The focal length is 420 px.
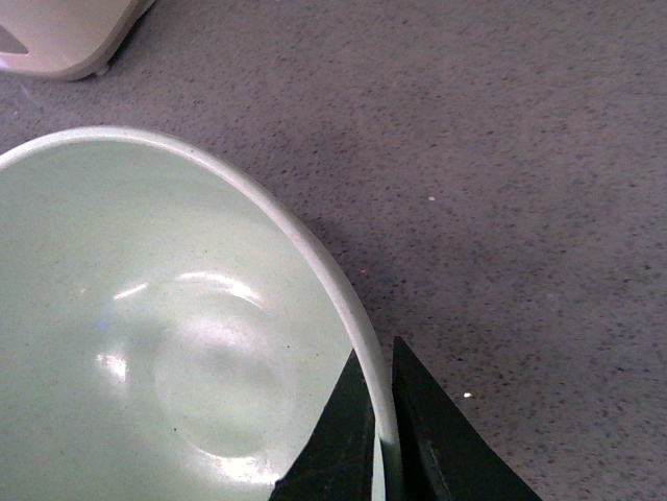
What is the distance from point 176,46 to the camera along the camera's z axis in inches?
13.69

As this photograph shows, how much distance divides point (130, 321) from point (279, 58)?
0.807 feet

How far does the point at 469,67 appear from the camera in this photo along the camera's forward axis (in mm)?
280

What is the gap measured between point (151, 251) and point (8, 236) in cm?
3.9

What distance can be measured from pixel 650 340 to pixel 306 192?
0.21 metres

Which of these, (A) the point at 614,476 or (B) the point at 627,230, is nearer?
(A) the point at 614,476

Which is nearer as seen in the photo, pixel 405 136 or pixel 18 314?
pixel 18 314

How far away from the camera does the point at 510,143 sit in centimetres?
25.6

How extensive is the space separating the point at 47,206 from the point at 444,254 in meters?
0.19

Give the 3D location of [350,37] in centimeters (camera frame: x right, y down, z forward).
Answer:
(1.3, -16.4, 31.0)

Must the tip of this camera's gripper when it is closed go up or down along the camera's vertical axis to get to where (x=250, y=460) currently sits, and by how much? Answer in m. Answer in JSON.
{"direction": "down", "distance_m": 0.047}

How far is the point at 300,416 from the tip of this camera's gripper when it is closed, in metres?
0.05

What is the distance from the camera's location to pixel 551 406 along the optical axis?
0.676 feet

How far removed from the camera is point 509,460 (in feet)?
0.67

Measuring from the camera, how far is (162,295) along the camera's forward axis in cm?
14.7

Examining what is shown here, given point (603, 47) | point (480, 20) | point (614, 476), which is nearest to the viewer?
point (614, 476)

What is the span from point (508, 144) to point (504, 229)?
0.186 ft

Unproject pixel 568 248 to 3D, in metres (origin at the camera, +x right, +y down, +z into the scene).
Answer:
(0.130, -0.004, 0.228)

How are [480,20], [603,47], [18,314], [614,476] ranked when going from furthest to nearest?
[480,20] > [603,47] > [614,476] > [18,314]

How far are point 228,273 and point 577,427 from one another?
7.23 inches

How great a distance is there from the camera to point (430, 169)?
0.858 ft

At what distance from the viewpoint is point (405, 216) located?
0.836 feet

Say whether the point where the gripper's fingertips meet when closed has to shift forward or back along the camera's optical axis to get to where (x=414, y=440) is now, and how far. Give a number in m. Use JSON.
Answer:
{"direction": "back", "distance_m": 0.031}

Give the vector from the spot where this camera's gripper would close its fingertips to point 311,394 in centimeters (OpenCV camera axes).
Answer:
(-1.5, 2.1, 3.0)

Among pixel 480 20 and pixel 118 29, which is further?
pixel 118 29

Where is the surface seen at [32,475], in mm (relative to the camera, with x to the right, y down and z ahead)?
(-99, 72, 135)

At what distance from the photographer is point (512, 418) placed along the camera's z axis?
208mm
